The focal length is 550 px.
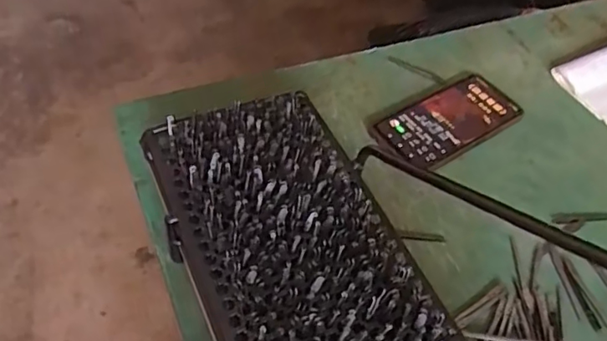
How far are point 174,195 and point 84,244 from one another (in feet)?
2.60

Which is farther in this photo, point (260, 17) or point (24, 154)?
point (260, 17)

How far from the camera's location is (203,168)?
40.7 centimetres

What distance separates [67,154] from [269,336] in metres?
1.18

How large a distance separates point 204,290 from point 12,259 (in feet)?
2.97

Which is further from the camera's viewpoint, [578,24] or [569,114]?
[578,24]

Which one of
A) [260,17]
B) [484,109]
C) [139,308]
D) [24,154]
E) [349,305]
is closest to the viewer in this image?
[349,305]

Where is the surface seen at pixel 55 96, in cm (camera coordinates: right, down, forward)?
(-63.8, -19.0, 141.6)

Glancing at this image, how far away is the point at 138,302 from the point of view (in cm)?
104.3

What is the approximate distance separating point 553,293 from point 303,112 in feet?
0.84

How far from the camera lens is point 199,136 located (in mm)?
419

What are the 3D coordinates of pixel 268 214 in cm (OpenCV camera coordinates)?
(-2.4, 3.0, 37.8)

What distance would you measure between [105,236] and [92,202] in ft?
0.35

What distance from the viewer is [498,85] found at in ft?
2.04

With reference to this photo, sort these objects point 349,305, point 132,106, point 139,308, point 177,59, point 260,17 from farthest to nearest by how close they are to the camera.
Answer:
point 260,17, point 177,59, point 139,308, point 132,106, point 349,305

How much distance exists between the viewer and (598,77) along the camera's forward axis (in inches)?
25.07

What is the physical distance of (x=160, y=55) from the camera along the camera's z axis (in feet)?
4.68

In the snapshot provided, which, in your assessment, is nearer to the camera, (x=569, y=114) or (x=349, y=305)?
(x=349, y=305)

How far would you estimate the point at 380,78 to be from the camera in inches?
23.73

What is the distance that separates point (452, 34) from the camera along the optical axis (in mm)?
672

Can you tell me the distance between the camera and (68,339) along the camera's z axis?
1002 mm

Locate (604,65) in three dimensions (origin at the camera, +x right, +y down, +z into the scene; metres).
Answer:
(0.353, -0.123, 0.647)

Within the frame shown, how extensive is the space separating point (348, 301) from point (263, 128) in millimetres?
155
